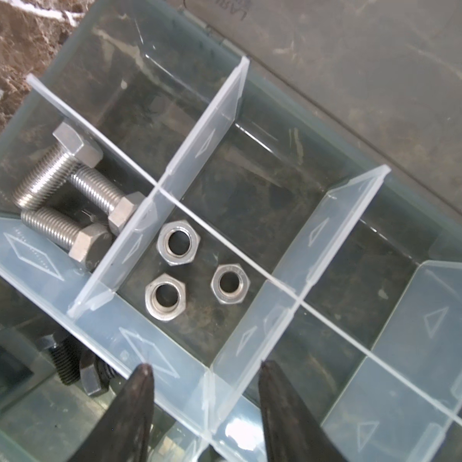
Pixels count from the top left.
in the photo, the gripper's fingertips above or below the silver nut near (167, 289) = below
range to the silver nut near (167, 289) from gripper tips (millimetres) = 72
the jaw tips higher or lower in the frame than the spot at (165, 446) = higher
